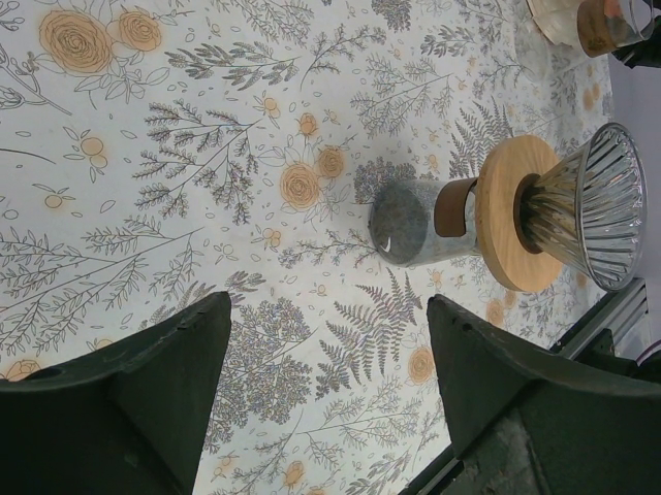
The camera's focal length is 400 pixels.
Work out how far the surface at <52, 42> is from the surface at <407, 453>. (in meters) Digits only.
0.465
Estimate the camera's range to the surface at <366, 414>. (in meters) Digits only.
0.394
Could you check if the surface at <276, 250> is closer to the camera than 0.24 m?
no
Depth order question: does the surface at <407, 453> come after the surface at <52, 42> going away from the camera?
yes
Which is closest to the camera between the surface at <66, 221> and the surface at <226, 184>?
surface at <66, 221>
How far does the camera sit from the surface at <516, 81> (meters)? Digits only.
0.554
